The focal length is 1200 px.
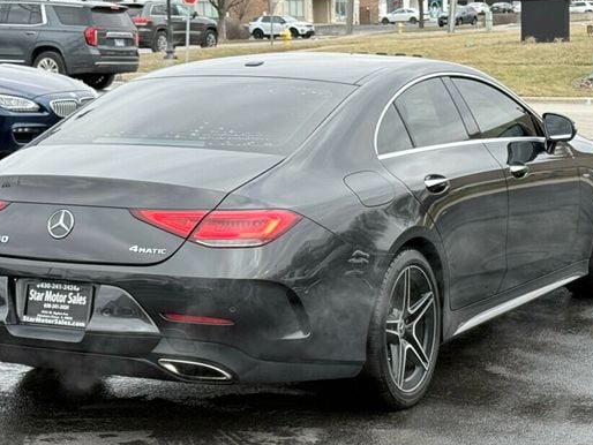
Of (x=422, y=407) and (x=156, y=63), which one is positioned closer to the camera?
(x=422, y=407)

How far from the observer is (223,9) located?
65.7m

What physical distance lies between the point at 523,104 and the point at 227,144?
2294 millimetres

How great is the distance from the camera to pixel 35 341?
4648 millimetres

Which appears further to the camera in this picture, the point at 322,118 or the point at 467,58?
the point at 467,58

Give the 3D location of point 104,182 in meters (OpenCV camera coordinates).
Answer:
(-0.76, -0.16, 4.71)

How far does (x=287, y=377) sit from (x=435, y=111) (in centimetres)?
181

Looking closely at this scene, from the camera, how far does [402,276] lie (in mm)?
5139

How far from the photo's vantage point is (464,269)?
223 inches

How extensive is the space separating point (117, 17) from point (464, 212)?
2107 cm

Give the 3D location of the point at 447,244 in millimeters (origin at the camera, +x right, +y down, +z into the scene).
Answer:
(689, 103, 5500)

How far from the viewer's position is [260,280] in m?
4.49

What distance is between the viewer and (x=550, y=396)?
545 centimetres

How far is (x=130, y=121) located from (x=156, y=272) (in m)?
1.20

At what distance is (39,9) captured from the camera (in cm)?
2478

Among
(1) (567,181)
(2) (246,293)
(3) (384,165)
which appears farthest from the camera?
(1) (567,181)

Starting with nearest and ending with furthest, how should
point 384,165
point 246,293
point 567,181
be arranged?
point 246,293
point 384,165
point 567,181

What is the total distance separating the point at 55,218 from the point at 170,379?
78 cm

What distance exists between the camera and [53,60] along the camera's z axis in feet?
80.9

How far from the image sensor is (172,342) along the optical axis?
452 centimetres

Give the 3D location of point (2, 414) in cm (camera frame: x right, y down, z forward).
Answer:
(-126, 82, 511)

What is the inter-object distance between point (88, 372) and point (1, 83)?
9516mm

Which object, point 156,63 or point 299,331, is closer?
point 299,331
